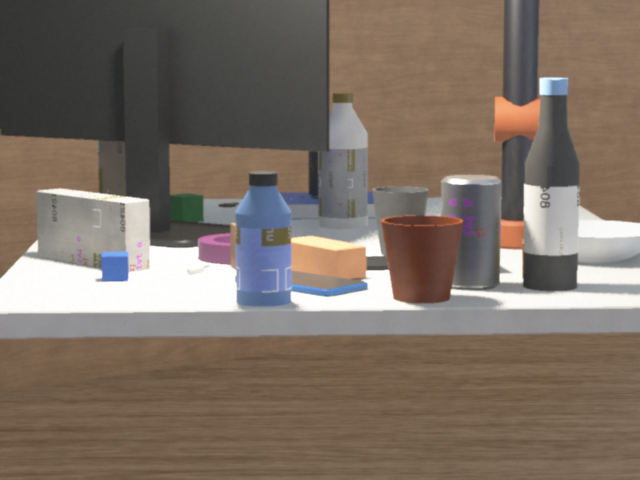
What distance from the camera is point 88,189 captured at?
498.7 cm

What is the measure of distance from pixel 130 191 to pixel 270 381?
2859 millimetres

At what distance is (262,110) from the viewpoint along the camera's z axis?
2.130 m

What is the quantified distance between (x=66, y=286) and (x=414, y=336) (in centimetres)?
392.8

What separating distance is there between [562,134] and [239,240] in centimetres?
37.5

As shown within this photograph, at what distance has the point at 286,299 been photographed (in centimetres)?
173.3

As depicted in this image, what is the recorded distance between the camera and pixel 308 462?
414.3 centimetres

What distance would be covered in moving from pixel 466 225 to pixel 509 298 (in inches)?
3.79

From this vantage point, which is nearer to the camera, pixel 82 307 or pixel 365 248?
pixel 82 307

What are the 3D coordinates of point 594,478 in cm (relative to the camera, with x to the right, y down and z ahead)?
(66.4, 57.7, 400.0)

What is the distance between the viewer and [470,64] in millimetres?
5778

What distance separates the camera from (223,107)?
85.03 inches

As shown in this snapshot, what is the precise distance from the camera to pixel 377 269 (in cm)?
194.7

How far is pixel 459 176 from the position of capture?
1839 mm

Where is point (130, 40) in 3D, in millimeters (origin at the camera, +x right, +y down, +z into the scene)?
(-251, -264, 2191)

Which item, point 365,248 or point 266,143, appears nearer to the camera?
point 365,248

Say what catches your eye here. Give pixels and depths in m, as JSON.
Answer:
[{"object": "cube", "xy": [187, 207], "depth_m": 2.381}, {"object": "monitor", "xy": [167, 83], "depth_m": 2.196}]

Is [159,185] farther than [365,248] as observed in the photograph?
Yes
